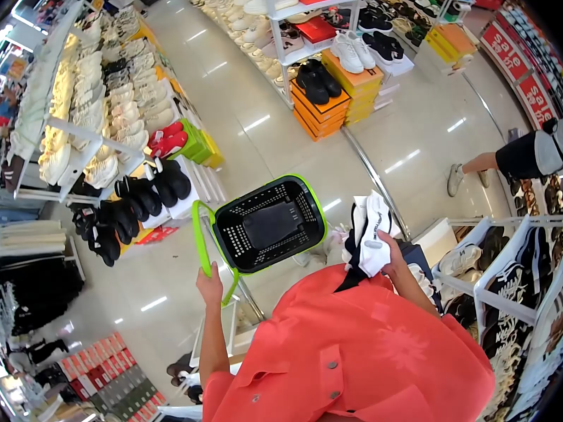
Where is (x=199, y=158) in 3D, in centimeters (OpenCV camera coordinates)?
(-52.1, -33.9, 129.4)

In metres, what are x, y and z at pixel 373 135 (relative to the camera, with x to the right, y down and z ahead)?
(0.766, -0.626, 1.610)

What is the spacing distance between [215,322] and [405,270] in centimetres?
49.4

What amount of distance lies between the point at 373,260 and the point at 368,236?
56 mm

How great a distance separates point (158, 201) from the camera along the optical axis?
3.556 ft

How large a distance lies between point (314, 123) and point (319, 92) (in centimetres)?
29.1

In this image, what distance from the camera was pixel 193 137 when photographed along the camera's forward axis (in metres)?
1.151

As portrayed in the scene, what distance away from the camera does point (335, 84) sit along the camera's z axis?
3.181ft

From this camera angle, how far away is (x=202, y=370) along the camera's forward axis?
0.369 meters

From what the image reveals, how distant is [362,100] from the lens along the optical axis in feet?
3.695

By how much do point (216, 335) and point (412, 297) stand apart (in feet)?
1.579

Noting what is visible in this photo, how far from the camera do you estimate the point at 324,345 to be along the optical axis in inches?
10.63

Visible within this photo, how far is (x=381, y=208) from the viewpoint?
515 mm

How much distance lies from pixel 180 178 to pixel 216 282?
746 mm

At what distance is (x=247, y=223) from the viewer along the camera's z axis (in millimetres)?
1413

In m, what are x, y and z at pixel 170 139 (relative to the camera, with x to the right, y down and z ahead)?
(-0.623, -0.412, 1.076)

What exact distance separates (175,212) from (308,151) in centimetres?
94.2

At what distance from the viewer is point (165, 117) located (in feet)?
3.645
